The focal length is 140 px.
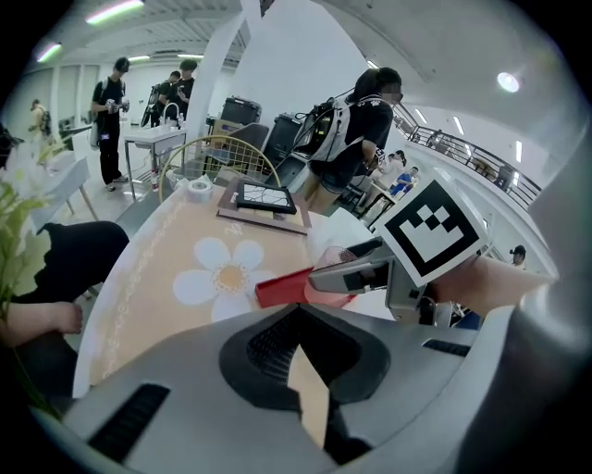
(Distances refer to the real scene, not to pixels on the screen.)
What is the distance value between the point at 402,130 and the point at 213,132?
219.40 inches

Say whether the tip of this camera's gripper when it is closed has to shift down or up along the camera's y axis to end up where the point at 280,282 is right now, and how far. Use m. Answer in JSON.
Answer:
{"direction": "down", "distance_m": 0.031}

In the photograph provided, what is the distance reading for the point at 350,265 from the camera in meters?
0.14

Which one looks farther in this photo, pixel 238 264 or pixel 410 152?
pixel 410 152

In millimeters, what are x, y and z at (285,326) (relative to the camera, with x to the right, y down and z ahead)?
(-8, 60, 83)

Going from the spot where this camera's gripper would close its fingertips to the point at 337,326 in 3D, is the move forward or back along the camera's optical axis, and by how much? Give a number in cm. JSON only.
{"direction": "back", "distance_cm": 4.0}

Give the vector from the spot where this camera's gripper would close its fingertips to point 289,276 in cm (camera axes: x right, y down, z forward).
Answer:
(-2.2, 2.1, 14.2)

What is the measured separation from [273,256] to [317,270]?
0.439 feet

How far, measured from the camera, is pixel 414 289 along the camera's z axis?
0.09m

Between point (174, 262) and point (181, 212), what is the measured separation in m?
0.13

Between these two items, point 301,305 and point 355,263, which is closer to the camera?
point 301,305

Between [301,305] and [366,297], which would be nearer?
[301,305]

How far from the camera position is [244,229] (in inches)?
12.07

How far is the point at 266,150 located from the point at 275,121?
494 millimetres

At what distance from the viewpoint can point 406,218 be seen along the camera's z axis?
89mm

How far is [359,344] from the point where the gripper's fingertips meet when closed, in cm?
6.2

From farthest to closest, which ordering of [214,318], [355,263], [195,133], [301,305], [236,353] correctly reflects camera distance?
[195,133] > [214,318] > [355,263] > [301,305] > [236,353]

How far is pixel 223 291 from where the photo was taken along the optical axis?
196 millimetres

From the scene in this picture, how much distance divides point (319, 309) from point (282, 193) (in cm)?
36.7

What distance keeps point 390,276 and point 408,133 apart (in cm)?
628.2

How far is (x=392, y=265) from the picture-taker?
10.7 cm

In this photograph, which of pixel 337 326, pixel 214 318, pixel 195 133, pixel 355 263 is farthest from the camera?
pixel 195 133

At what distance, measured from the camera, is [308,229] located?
0.36 metres

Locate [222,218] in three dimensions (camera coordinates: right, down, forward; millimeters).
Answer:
(-173, -43, 301)

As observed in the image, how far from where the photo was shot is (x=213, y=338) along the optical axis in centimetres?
5.5

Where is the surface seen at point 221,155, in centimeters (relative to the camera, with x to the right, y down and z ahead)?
(-66.7, -72.2, 105.0)

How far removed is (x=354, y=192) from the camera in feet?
8.94
